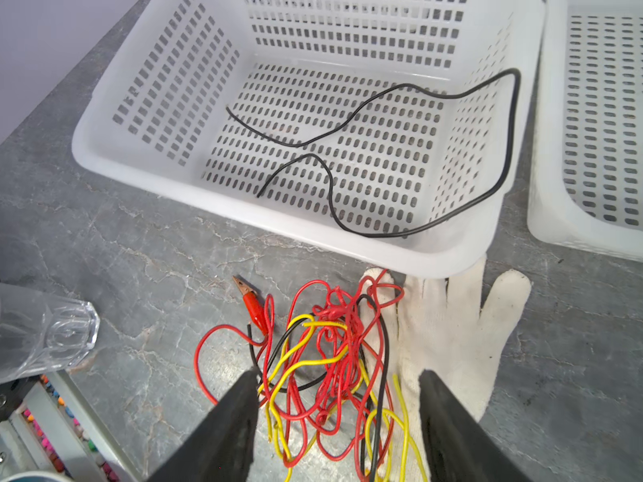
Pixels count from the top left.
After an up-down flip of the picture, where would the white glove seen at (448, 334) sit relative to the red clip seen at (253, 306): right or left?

right

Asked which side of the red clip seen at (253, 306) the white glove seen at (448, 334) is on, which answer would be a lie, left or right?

left

